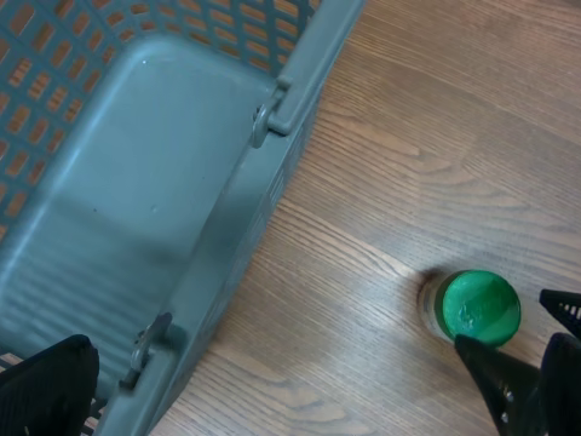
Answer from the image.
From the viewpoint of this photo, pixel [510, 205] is sixteen inches away.
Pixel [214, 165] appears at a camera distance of seventeen inches.
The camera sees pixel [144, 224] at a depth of seventeen inches.
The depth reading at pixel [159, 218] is seventeen inches.
